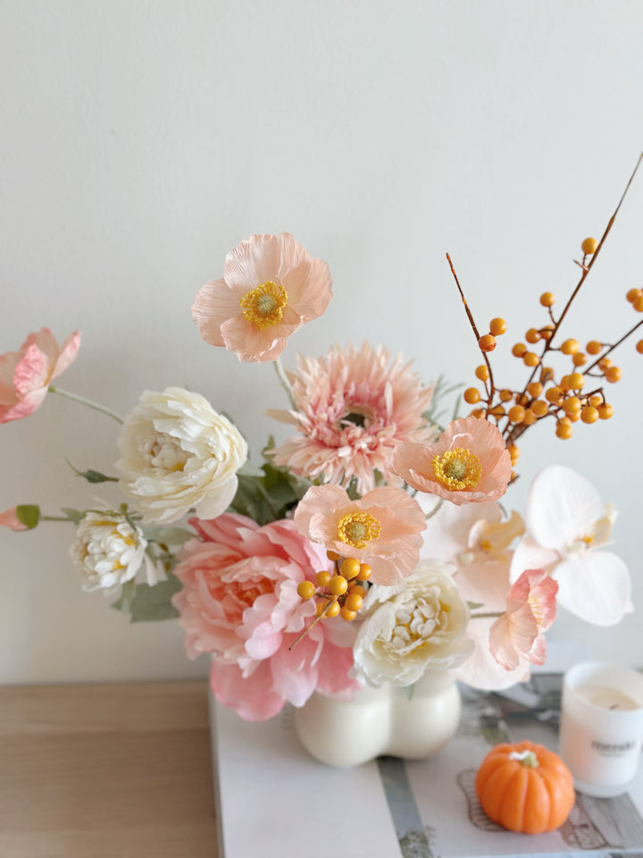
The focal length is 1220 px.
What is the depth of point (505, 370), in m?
1.071
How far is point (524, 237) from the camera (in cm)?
102.6
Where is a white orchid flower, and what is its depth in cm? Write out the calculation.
Position in the image: (574, 546)
Endpoints: (542, 471), (608, 625)
Size in pixels = √((608 − 542)² + (625 − 471)²) = 168 px
True size ≈ 13.5 cm
Distance from the camera = focal length × true size ÷ size in pixels = 1220 × 13.5 ÷ 168 = 98.0 cm
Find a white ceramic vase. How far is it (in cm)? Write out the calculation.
Position in the image: (380, 722)
Endpoints: (300, 736), (461, 708)
Size in pixels = √((461 − 300)² + (736 − 708)²) = 163 px
True size ≈ 13.3 cm
Distance from the camera = focal length × true size ÷ size in pixels = 1220 × 13.3 ÷ 163 = 99.5 cm
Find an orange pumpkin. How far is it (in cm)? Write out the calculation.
Position in the image: (525, 787)
Endpoints: (480, 765), (570, 810)
Size in pixels = √((570 − 480)² + (810 − 765)²) = 101 px
True size ≈ 7.8 cm
Distance from the camera = focal length × true size ÷ size in pixels = 1220 × 7.8 ÷ 101 = 94.2 cm
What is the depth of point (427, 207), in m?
1.005
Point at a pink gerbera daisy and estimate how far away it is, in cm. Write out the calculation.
Position in the image: (354, 416)
Endpoints: (277, 464), (414, 374)
Size in pixels = √((414 − 277)² + (464 − 374)²) = 164 px
True size ≈ 12.1 cm
Distance from the camera = focal length × true size ÷ size in pixels = 1220 × 12.1 ÷ 164 = 90.0 cm
